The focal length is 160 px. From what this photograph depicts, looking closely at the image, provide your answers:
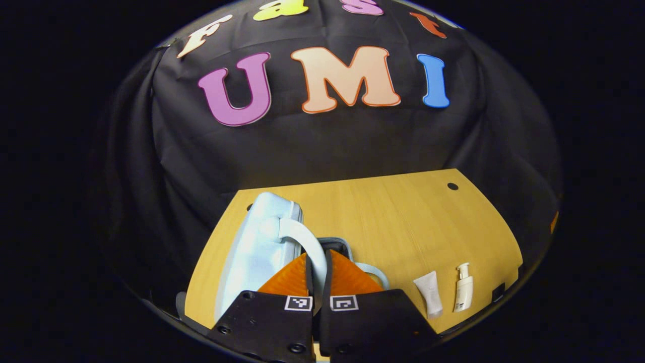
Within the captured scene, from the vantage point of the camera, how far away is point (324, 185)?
65.8cm

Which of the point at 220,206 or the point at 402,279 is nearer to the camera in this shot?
the point at 402,279

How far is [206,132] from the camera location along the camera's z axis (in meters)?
0.509

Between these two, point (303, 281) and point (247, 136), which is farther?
point (247, 136)

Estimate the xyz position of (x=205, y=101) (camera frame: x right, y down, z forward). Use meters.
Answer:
(-0.449, -0.362, 0.413)

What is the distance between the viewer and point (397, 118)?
1.652 feet

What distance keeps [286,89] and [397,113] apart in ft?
1.298

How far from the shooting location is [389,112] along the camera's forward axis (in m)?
0.488

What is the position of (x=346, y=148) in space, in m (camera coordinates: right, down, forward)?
(0.093, -0.155, 0.595)

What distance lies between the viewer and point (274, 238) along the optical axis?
0.150 metres

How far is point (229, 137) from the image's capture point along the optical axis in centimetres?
53.7

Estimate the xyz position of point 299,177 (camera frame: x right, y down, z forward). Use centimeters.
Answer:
(-10.1, -3.5, 69.2)

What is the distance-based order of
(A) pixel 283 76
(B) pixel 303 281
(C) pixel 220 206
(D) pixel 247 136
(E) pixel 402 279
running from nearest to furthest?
(B) pixel 303 281 → (E) pixel 402 279 → (A) pixel 283 76 → (D) pixel 247 136 → (C) pixel 220 206

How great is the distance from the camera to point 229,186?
0.720 m

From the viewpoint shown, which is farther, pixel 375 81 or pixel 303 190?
pixel 303 190

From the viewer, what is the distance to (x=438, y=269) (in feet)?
0.886

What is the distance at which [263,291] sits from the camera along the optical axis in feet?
0.240

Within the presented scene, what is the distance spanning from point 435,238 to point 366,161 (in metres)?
0.425

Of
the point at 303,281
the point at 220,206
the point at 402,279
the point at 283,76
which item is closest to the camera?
the point at 303,281

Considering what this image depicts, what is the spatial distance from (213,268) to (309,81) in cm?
73.1

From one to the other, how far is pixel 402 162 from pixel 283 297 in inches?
27.82

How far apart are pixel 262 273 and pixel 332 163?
0.562m

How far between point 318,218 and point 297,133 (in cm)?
34.3
